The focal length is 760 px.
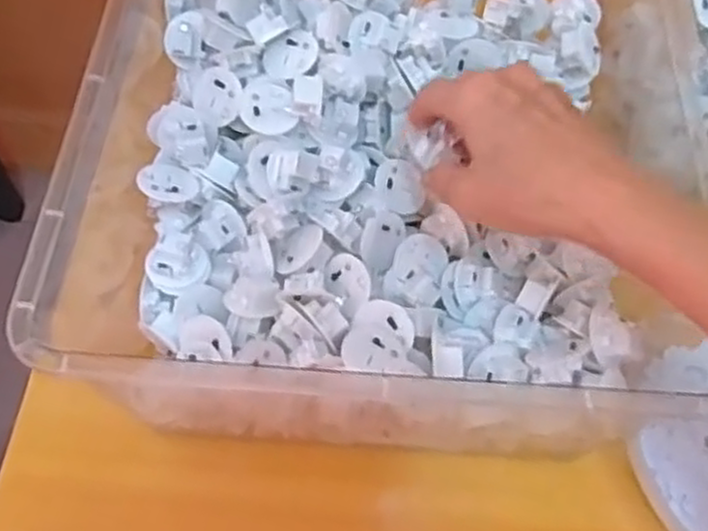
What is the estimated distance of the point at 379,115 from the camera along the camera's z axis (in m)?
0.442

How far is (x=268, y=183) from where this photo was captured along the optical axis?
0.406 m

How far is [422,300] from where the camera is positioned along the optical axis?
15.98 inches

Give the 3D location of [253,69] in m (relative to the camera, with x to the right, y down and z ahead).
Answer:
(-0.057, -0.111, 0.429)

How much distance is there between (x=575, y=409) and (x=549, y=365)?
25 millimetres

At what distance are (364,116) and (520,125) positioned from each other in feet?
0.446

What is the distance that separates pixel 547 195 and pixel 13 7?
2.353 feet

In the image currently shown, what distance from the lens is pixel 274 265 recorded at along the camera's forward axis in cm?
40.3

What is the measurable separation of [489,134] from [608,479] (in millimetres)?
212

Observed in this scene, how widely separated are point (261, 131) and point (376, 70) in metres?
0.076

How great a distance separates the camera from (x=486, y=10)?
459mm

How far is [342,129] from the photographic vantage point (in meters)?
0.428

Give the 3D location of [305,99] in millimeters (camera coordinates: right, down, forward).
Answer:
(-26, -89, 406)

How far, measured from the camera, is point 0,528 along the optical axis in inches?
15.18

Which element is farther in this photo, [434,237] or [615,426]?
[434,237]

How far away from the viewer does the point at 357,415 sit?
376mm

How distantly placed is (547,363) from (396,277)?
0.090 m

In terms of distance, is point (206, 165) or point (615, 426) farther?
point (206, 165)

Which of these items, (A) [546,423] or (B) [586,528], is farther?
(B) [586,528]

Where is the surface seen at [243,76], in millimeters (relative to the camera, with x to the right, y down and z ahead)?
(-62, -106, 427)

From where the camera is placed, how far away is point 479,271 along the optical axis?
418mm
